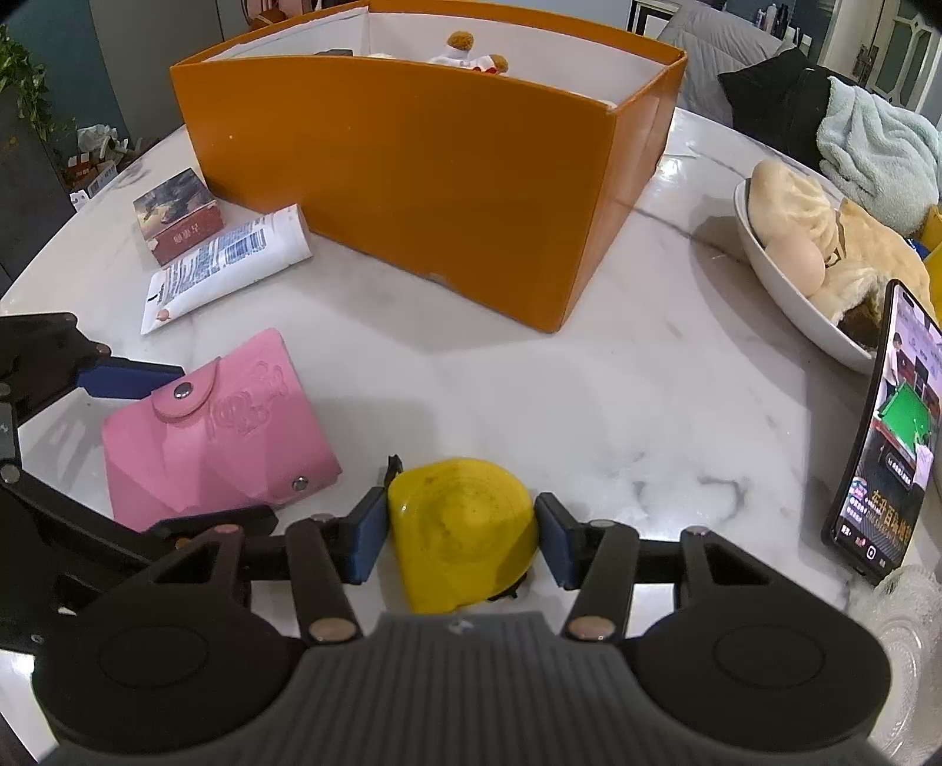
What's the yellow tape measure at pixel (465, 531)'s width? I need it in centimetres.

Probably around 4.4 centimetres.

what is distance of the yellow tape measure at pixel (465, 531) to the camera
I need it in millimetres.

Maybe 128 millimetres.

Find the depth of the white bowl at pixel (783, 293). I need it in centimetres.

19.3 centimetres from the camera.

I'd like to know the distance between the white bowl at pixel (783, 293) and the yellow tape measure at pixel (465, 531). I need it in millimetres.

~212 millimetres

